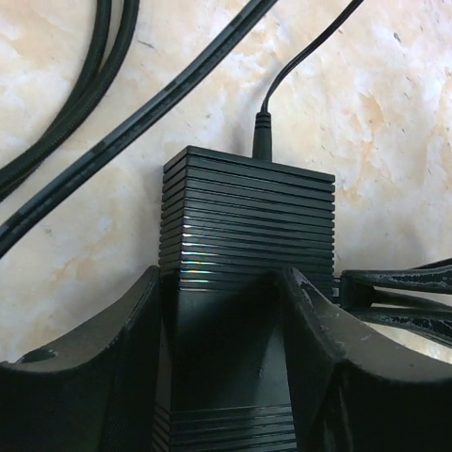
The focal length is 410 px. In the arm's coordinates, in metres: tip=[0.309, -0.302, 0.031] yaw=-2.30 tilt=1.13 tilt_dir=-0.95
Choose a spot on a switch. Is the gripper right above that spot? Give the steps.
Switch: at (247, 217)
Spot straight below the gripper: (226, 278)
Error right in the image: about 0.006 m
Error up in the image: about 0.022 m
Image right, in the arm's axes = (cos(yaw), sin(yaw)) = (cos(-2.30), sin(-2.30)) = (-0.666, -0.746)
Image up, in the arm's axes = (-sin(yaw), cos(yaw)) = (0.746, -0.666)
Move = error right * image right + error up * image up = 0.006 * (-0.666, -0.746) + 0.022 * (0.746, -0.666) = (0.012, -0.019) m
Goal = tip + move = (0.309, -0.302) + (0.012, -0.019) = (0.321, -0.321) m
Distance to move = sqrt(0.012^2 + (-0.019)^2) = 0.022 m
Lined up (within 0.02 m)? 0.022 >= 0.02, so no
